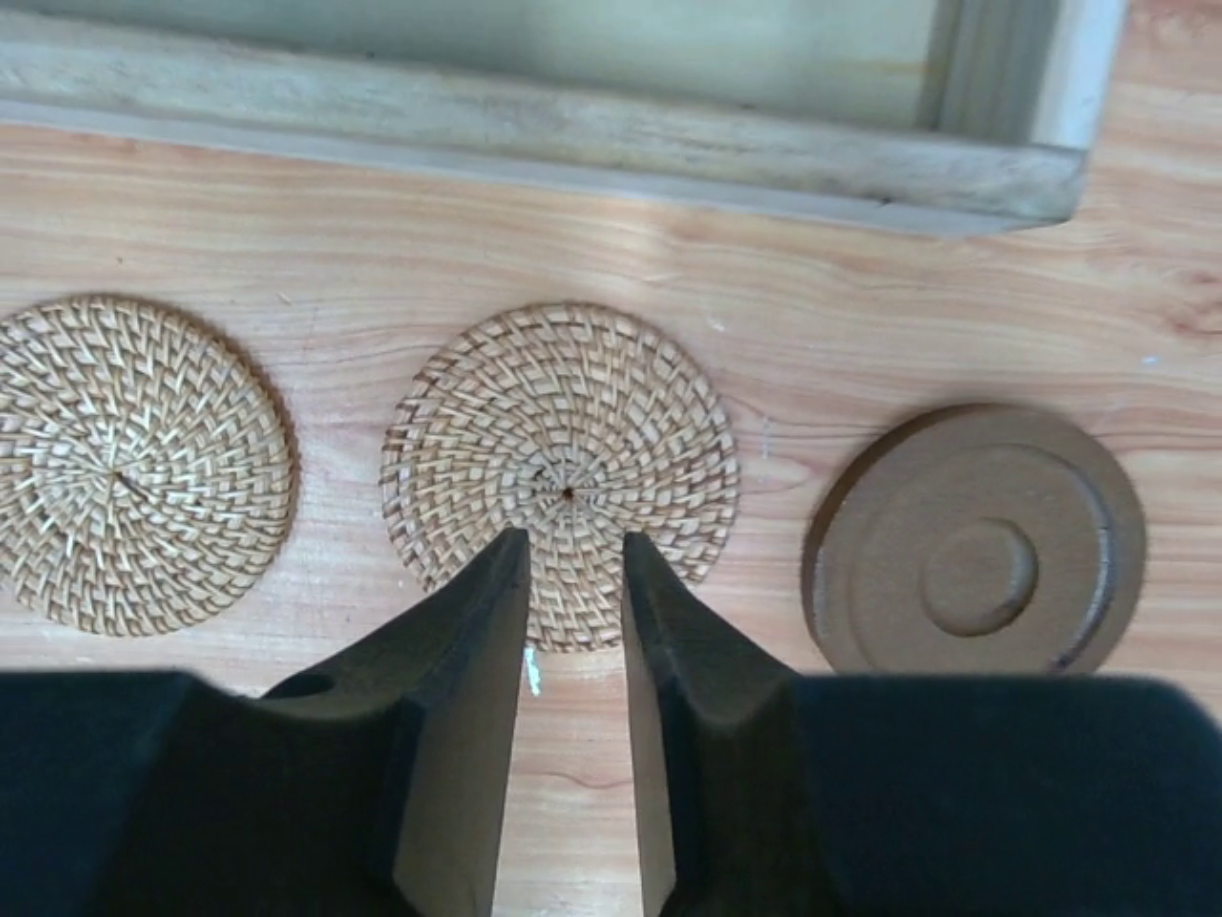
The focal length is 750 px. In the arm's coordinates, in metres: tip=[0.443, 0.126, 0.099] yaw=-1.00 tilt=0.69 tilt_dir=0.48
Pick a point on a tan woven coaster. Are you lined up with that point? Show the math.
Tan woven coaster: at (562, 421)
Where the gripper would land, going straight down: (565, 474)
Offset right in the picture ≈ -0.001 m
Offset up in the picture ≈ 0.016 m
Picture right, in the arm's axes = (cos(yaw), sin(yaw)) = (cos(-1.00), sin(-1.00)) = (0.540, -0.841)
Picture up, in the arm's axes = (-sin(yaw), cos(yaw)) = (0.841, 0.540)
Move = offset right × picture right + offset up × picture up = -0.001 × (0.540, -0.841) + 0.016 × (0.841, 0.540) = (0.013, 0.009) m
Target = tip + move = (0.443, 0.126) + (0.013, 0.009) = (0.456, 0.135) m
Distance to move = √(0.013² + 0.009²) = 0.016 m
Lined up (within 0.02 m)? 0.016 < 0.02, so yes
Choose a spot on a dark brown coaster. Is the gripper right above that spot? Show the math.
Dark brown coaster: at (978, 545)
Where the gripper would land, going straight down: (565, 474)
Offset right in the picture ≈ 0.132 m
Offset up in the picture ≈ -0.025 m
Picture right, in the arm's axes = (cos(yaw), sin(yaw)) = (cos(-1.00), sin(-1.00)) = (0.540, -0.841)
Picture up, in the arm's axes = (-sin(yaw), cos(yaw)) = (0.841, 0.540)
Move = offset right × picture right + offset up × picture up = 0.132 × (0.540, -0.841) + (-0.025) × (0.841, 0.540) = (0.050, -0.125) m
Target = tip + move = (0.443, 0.126) + (0.050, -0.125) = (0.493, 0.001) m
Distance to move = √(0.050² + (-0.125)²) = 0.135 m
Lined up (within 0.02 m)? 0.135 ≥ 0.02, so no
